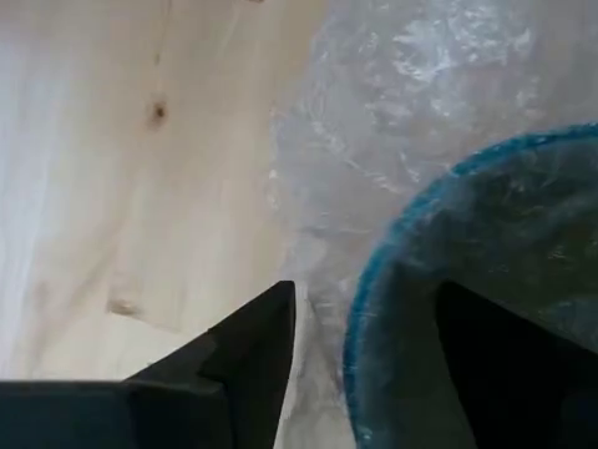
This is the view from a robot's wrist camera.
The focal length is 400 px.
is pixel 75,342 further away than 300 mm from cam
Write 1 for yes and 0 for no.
0

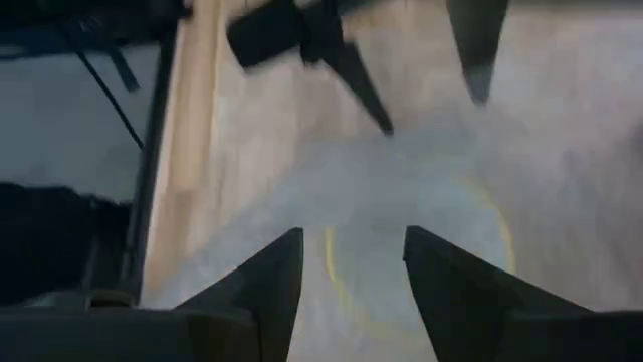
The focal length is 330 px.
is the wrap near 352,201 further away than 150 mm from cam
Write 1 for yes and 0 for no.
1

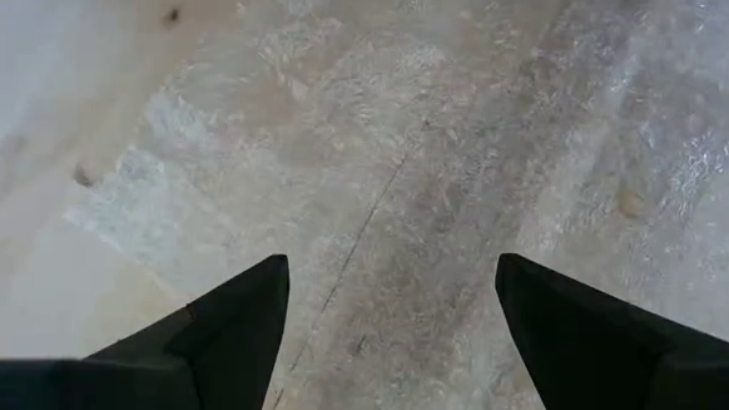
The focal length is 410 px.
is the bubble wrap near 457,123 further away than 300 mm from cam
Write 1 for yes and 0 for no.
0

